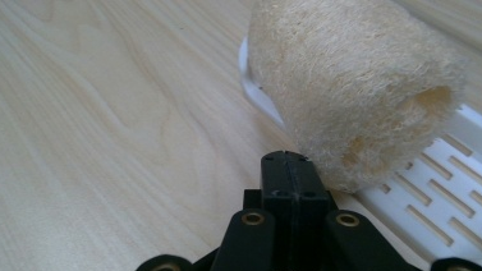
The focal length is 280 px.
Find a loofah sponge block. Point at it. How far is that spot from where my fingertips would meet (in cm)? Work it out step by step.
Where the fingertips would meet: at (277, 169), depth ≈ 11.2 cm
Loofah sponge block: at (358, 72), depth ≈ 8.8 cm
Forward = object depth − fingertip depth = 8.8 − 11.2 = -2.4 cm
Right of the fingertips ≈ 2.4 cm
Down from the fingertips ≈ -3.2 cm
Total distance = √(forward² + right² + down²) = √((-2.4)² + 2.4² + (-3.2)²) = 4.7 cm
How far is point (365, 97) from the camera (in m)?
0.09
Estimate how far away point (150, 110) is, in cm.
15.5
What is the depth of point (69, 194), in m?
0.13
